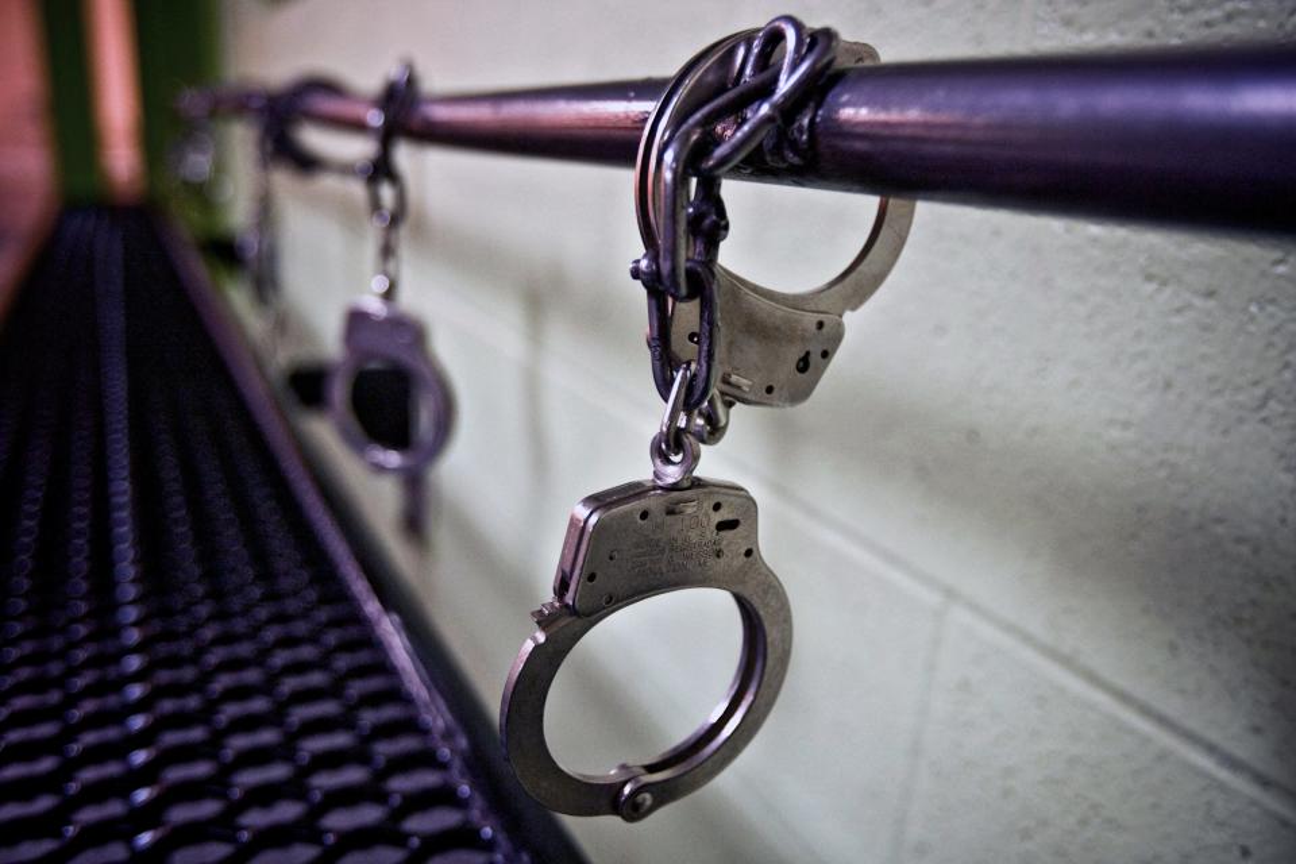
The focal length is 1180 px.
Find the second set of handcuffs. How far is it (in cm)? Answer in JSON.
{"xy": [690, 378], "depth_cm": 30.9}
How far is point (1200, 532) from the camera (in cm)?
37.6
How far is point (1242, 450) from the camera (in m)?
0.36
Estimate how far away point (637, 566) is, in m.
0.32
